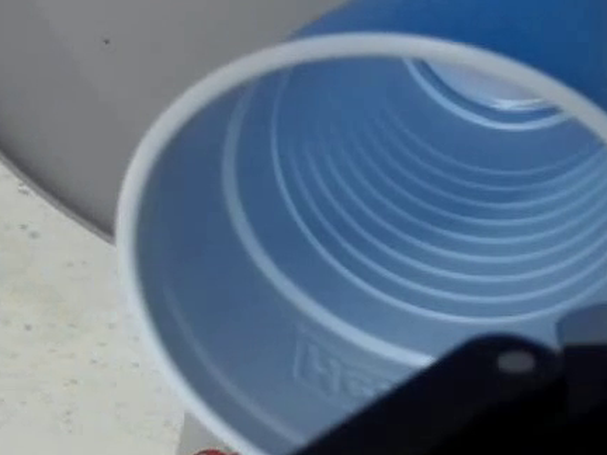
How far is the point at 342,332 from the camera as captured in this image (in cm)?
20.5

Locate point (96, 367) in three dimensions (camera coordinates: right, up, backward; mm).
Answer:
(-77, -53, -417)

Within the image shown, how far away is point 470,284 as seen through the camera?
217 mm

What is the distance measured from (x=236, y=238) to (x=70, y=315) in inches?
8.35

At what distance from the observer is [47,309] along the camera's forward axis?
39.6cm

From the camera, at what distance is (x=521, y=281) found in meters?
0.216

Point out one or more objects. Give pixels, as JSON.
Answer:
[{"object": "blue plastic cup", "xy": [477, 229]}]

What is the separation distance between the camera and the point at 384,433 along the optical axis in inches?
4.23

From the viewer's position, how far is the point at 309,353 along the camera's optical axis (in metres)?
0.200

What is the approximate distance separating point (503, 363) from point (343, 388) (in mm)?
85

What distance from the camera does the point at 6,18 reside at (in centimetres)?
29.9

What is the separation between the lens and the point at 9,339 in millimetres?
409

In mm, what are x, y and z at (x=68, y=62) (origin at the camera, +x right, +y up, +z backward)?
(-66, 48, -309)
